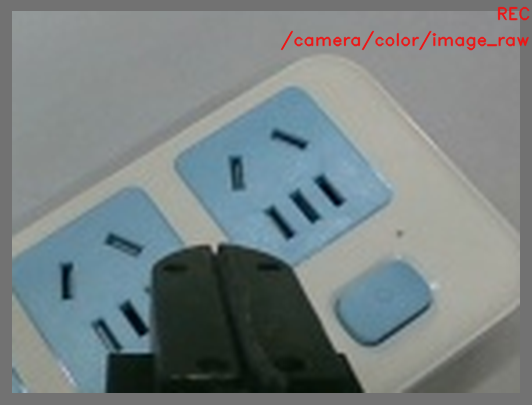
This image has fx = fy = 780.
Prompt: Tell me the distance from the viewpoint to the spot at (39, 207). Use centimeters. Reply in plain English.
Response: It's 19.3 cm away.

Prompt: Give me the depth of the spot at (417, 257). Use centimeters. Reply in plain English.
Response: That's 16.3 cm.

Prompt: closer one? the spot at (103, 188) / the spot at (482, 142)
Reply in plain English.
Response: It looks like the spot at (103, 188) is nearer.

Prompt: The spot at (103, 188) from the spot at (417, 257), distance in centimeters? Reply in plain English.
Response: Best guess: 6.6 cm.

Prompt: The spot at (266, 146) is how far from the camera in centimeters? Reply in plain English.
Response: Maybe 17.1 cm.

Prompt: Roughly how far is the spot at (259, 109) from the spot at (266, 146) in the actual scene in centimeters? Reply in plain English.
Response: Around 0.9 cm.

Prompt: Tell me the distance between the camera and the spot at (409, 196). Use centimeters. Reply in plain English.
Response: About 16.8 cm from the camera.

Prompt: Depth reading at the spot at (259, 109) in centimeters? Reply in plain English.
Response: Looks like 17.4 cm.

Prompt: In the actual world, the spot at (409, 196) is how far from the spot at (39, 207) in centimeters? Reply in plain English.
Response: Somewhere around 9.0 cm.

